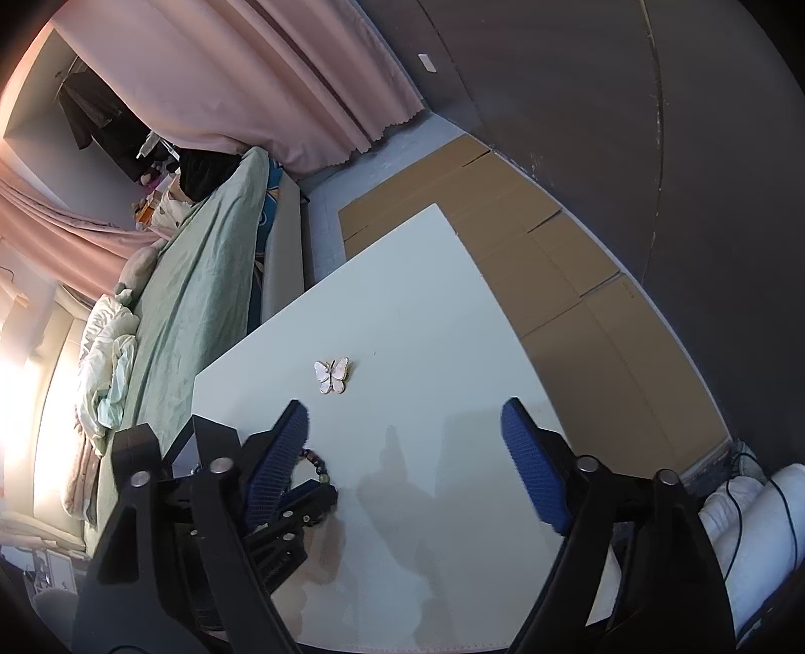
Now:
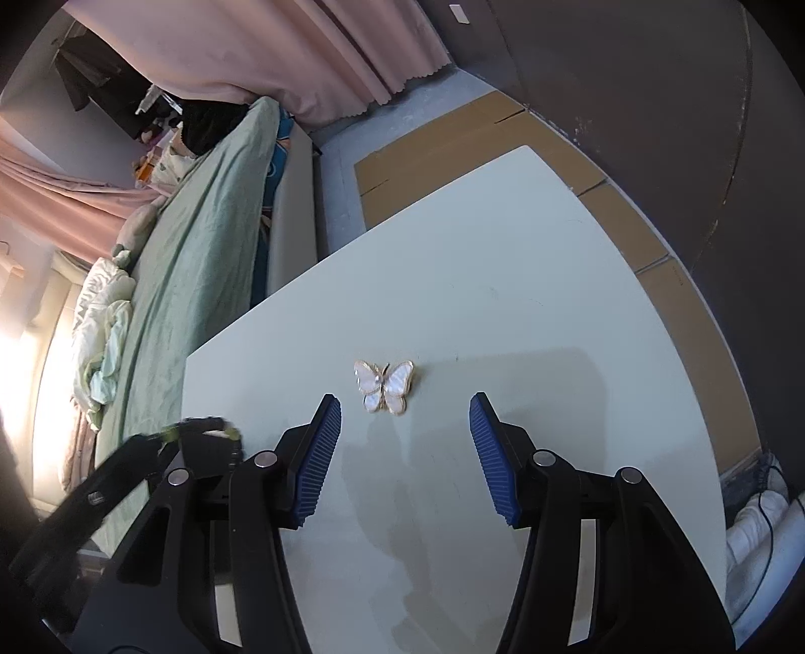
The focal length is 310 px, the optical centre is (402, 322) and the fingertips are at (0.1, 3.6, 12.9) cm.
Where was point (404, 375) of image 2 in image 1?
[342, 366]
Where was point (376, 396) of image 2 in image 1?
[327, 383]
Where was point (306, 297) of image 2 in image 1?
[288, 324]
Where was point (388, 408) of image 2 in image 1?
[334, 389]
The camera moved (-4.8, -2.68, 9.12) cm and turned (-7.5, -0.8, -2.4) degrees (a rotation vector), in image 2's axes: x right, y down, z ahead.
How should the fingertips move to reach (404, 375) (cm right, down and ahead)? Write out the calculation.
Match in image 1: (342, 366)
Lens distortion: small
Without the rotation = (342, 366) rotated by (7.5, 0.8, 2.4) degrees = (346, 323)
Parallax in x = 346 − 404 = -58 px
Pixels from centre = 346 − 402 = -56 px
Depth = (focal length × move right − pixels from centre × move ahead) / parallax = (310 × (-4.8) − (-56) × 9.12) / (-58) = (-1488 − (-510.72)) / (-58) = -977.28 / (-58) = 16.8 cm
Right of the camera = (x − centre x) × depth / focal length = (404 − 402) × 16.8 / 310 = 0.1 cm
Down from the camera = (y − centre y) × depth / focal length = (375 − 322) × 16.8 / 310 = 2.9 cm
Offset = (right, down, depth) − fingertips = (0.1, 2.9, 16.8) − (0.1, 3.6, 12.9) = (0.0, -0.7, 3.9) cm
Between the fingers? no
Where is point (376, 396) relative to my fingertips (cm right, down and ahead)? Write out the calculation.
Match in image 1: (327, 383)
Lens distortion: small
Without the rotation = (327, 383) rotated by (7.5, 0.8, 2.4) degrees = (331, 339)
Parallax in y = 339 − 396 = -57 px
Pixels from centre = 339 − 322 = 17 px
Depth = (focal length × move down − pixels from centre × move ahead) / parallax = (310 × (-2.68) − 17 × 9.12) / (-57) = (-830.8 − 155.04) / (-57) = -985.84 / (-57) = 17.3 cm
Right of the camera ≈ -1.5 cm
Down from the camera ≈ 4.3 cm
Offset = (right, down, depth) − fingertips = (-1.5, 4.3, 17.3) − (0.1, 3.6, 12.9) = (-1.6, 0.7, 4.4) cm
Between the fingers? no
